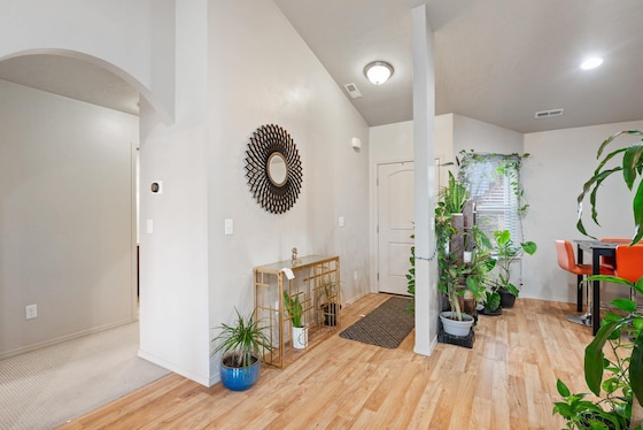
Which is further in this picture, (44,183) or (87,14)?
(44,183)

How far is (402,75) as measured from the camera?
3.64 m

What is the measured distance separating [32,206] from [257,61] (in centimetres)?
242

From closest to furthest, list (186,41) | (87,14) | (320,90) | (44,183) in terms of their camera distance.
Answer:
1. (87,14)
2. (186,41)
3. (44,183)
4. (320,90)

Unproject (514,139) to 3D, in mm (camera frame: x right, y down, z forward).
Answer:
(2646, -1030, 4568)

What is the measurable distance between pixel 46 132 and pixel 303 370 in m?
3.17

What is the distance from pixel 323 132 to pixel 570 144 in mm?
3281

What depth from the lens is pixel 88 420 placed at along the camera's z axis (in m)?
1.87

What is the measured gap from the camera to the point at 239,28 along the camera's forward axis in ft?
8.45

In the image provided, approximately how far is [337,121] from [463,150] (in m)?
1.72

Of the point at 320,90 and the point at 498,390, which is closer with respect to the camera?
the point at 498,390

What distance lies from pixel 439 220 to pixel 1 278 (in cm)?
390

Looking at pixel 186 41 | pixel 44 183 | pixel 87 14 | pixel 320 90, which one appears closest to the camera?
pixel 87 14

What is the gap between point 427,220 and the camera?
2.77 m

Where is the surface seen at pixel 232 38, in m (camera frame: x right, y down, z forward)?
(-0.69, -1.37, 2.51)

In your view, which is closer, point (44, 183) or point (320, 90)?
point (44, 183)

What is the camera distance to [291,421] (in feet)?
6.17

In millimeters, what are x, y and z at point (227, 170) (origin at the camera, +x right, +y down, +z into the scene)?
(-715, -335, 2447)

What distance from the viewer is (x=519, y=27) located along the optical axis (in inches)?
109

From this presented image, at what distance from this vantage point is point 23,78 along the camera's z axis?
2.69 meters

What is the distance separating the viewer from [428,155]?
2.78m

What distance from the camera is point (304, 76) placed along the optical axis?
3.41 meters

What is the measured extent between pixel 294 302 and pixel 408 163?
8.80 feet
